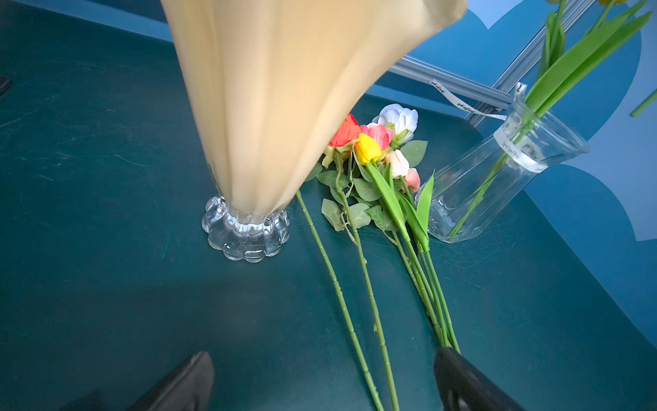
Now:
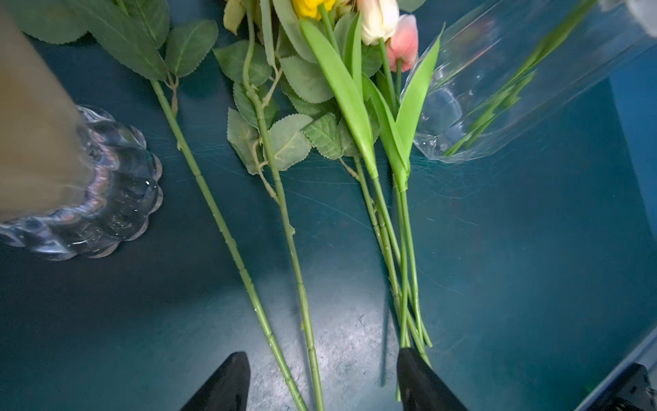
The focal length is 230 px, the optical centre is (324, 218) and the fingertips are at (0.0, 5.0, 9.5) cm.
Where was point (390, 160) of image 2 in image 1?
[415, 234]
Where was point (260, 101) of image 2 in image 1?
[345, 194]
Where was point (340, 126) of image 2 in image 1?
[383, 212]
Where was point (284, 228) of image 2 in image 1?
[360, 259]
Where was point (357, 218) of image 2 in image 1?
[398, 268]
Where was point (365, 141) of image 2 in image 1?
[401, 219]
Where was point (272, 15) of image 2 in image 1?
[348, 161]
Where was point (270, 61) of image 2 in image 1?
[350, 178]
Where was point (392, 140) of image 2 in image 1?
[416, 220]
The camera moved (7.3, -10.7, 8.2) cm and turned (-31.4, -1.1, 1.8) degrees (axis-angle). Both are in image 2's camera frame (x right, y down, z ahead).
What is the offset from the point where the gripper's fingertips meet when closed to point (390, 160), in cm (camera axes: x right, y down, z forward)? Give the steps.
In image 1: (415, 234)
Lens distortion: small, but non-square pixels can throw off triangulation
Depth by eye: about 19.7 cm
Right of the camera: about 5.7 cm
Down from the camera: about -4.6 cm
From the fingertips = (right, down, depth) - fingertips = (5.7, -4.6, 19.7) - (0.0, 5.0, 9.5) = (5.7, -9.6, 10.2) cm
Between the fingers? no
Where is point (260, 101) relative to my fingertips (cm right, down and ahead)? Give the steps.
In image 1: (345, 194)
Lens distortion: small
Without the rotation = (345, 194) rotated by (31.4, 1.1, -1.8) degrees = (352, 41)
Disparity in x = 352 - 260 = 92 px
Pixels from centre = 352 - 324 = 28 px
Depth = (focal length * move right - pixels from centre * move ahead) / disparity = (230 * 7.3 - 28 * 8.2) / 92 = (1679 - 229.6) / 92 = 1449.4 / 92 = 15.8 cm
Right of the camera: about -4.4 cm
Down from the camera: about -7.5 cm
From the fingertips = (right, down, depth) - fingertips = (-4.4, -7.5, 15.8) - (0.0, 5.0, 9.5) = (-4.4, -12.5, 6.3) cm
Between the fingers? no
